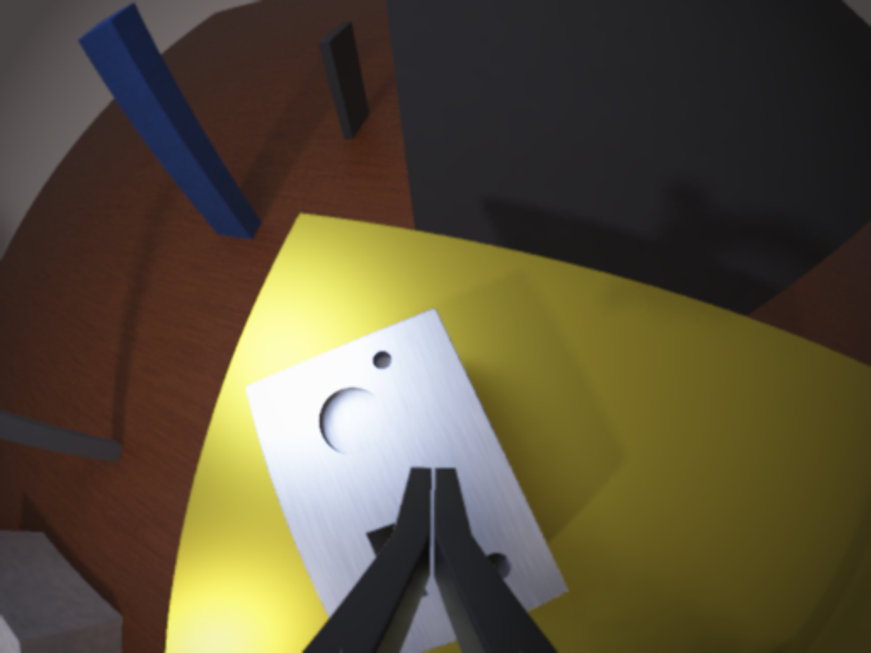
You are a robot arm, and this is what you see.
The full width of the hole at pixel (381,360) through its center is 11 mm.
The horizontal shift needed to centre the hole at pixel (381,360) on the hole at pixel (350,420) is 34 mm.
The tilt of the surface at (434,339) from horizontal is 0 degrees.
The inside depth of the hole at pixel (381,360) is 11 mm.
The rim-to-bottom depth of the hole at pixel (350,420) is 9 mm.
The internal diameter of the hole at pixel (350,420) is 34 mm.
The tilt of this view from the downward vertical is 22 degrees.
